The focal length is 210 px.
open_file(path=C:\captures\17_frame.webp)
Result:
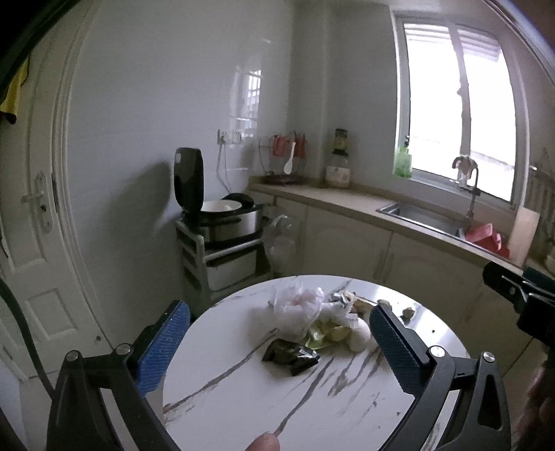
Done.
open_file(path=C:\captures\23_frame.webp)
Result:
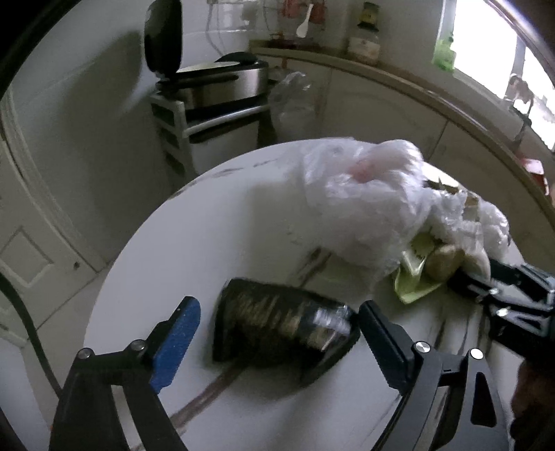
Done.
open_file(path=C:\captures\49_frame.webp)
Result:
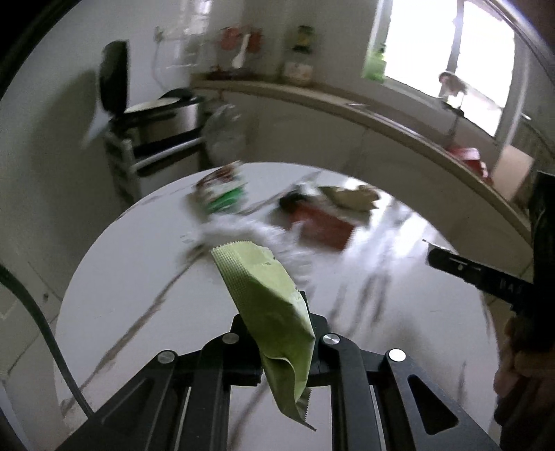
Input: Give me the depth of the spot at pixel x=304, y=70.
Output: 0.932 meters.
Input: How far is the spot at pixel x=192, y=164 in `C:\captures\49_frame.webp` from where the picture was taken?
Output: 0.835 meters.
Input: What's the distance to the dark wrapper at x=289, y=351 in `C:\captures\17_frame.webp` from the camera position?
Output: 0.307 meters.
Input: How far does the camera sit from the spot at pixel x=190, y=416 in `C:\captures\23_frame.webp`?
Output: 0.088 meters.
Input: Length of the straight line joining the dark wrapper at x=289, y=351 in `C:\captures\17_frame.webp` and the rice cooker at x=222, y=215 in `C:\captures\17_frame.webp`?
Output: 0.792 meters.
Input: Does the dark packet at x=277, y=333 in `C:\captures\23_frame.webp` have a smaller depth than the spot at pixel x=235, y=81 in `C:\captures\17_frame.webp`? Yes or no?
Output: Yes.
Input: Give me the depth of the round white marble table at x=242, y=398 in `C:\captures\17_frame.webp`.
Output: 0.237 meters.
